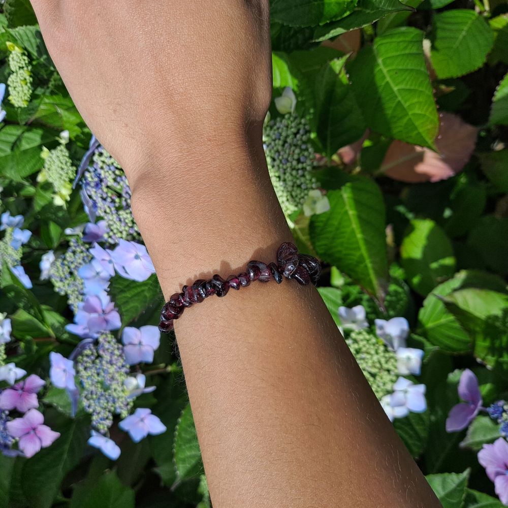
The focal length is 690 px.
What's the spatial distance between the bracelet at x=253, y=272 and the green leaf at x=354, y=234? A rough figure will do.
Looks like 5 inches.

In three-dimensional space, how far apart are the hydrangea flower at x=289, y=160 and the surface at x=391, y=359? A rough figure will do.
Looks like 5 inches.

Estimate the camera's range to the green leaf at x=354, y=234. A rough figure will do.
Close to 16 inches.

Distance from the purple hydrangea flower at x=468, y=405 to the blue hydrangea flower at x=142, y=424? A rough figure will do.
Somewhere around 8 inches.

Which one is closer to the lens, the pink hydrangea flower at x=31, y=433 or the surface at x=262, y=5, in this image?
Going with the surface at x=262, y=5.

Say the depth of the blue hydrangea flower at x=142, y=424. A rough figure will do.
The blue hydrangea flower at x=142, y=424 sits about 17 inches away.

